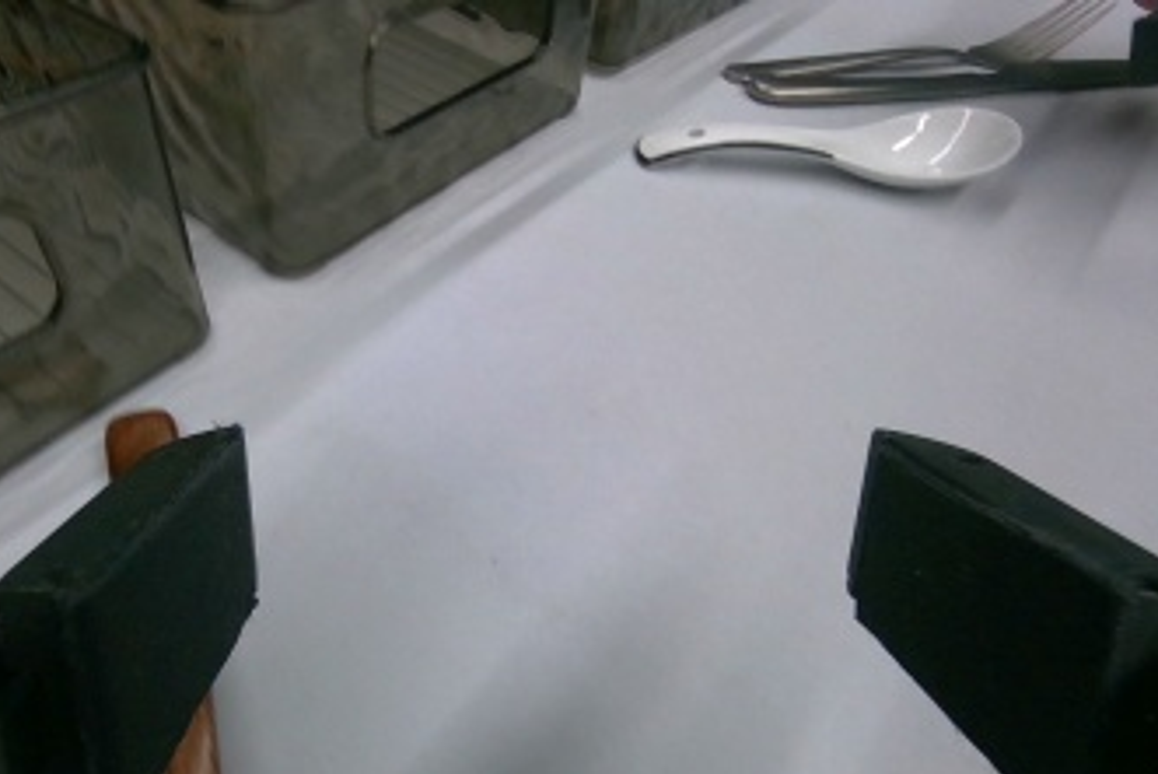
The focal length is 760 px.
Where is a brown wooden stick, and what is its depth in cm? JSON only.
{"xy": [194, 768], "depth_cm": 13.2}
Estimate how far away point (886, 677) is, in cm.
16.1
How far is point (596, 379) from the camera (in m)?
0.207
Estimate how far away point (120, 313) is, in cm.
17.5
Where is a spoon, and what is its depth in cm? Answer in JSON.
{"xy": [925, 148], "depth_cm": 27.2}
